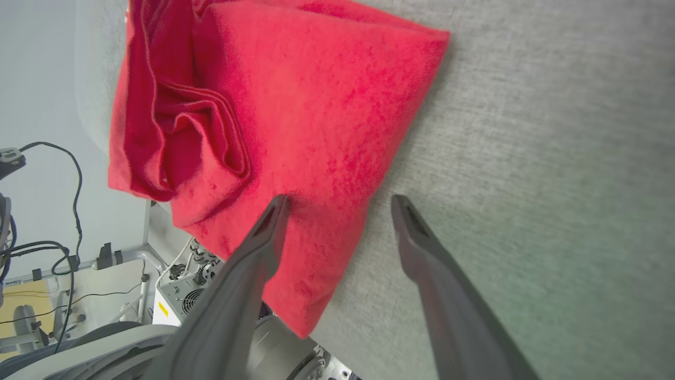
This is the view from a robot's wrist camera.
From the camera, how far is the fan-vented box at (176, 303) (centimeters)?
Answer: 76.4cm
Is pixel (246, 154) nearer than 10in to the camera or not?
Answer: yes
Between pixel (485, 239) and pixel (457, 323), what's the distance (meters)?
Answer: 0.046m
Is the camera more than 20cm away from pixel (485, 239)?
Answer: no
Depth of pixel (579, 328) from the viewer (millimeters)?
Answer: 84mm
